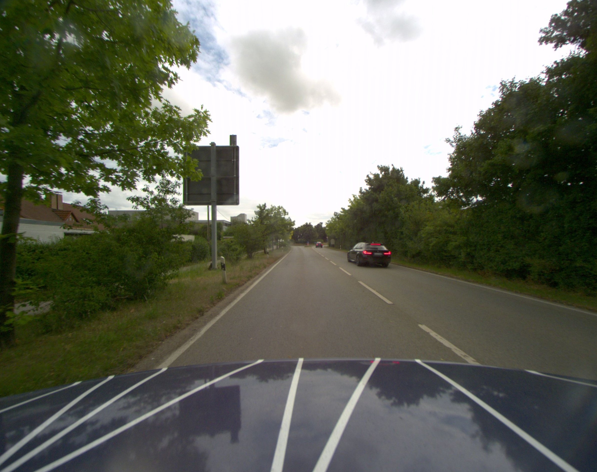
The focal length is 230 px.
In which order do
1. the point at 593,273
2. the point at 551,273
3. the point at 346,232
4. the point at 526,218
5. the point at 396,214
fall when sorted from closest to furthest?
the point at 593,273 < the point at 551,273 < the point at 526,218 < the point at 396,214 < the point at 346,232

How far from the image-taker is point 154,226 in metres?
6.44

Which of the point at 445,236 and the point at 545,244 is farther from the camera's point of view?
the point at 445,236

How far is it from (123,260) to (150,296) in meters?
1.26

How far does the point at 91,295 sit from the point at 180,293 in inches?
87.1

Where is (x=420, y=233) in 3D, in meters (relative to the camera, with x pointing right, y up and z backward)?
(7.09, 0.13, -13.12)

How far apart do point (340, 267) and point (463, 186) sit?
6.83m

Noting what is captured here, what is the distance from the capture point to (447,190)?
1091 centimetres

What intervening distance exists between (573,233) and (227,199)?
47.2 ft

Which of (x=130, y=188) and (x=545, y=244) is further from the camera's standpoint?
(x=545, y=244)

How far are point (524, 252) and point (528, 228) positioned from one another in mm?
982

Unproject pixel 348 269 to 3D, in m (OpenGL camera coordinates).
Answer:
(2.67, -1.81, -12.04)

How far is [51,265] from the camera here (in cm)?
495

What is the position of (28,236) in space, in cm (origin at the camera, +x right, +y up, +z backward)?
(-999, -3, -855)

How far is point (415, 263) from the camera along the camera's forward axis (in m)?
14.0

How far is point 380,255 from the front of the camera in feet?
38.3

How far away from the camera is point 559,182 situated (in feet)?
23.7

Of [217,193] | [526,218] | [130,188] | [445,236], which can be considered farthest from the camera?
[217,193]

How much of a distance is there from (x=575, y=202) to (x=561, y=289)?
282 cm

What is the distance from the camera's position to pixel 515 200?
333 inches

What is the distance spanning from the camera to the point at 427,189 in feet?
66.7

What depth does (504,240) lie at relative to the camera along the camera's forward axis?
874 cm

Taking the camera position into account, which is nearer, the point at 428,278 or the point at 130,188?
the point at 130,188
